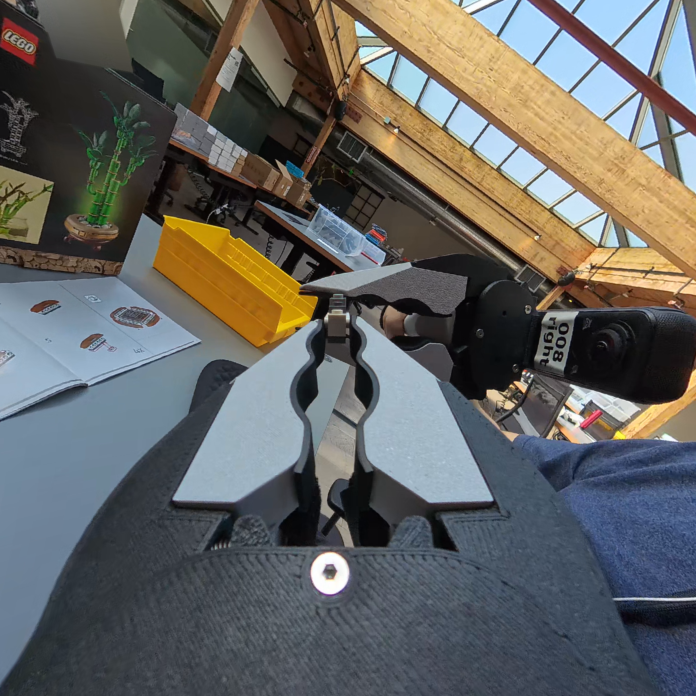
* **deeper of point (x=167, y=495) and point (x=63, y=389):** point (x=63, y=389)
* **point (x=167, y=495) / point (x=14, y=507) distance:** 10.4 inches
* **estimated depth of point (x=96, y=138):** 15.2 inches
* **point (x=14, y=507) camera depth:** 8.6 inches
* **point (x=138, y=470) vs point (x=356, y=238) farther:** point (x=356, y=238)
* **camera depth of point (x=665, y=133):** 187.7 inches
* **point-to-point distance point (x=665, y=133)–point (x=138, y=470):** 287.0 inches
